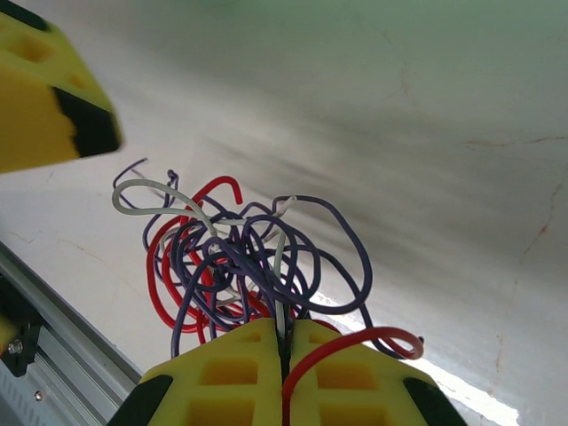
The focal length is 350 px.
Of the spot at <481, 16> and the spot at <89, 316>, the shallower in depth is the spot at <481, 16>.
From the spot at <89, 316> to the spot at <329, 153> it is 24 cm.
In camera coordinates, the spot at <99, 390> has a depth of 28 cm.
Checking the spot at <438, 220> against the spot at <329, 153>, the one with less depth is the spot at <438, 220>.
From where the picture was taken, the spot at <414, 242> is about 16 cm away.
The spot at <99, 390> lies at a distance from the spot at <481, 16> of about 35 cm.
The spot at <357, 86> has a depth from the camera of 17 cm.
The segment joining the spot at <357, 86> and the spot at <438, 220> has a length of 7 cm.
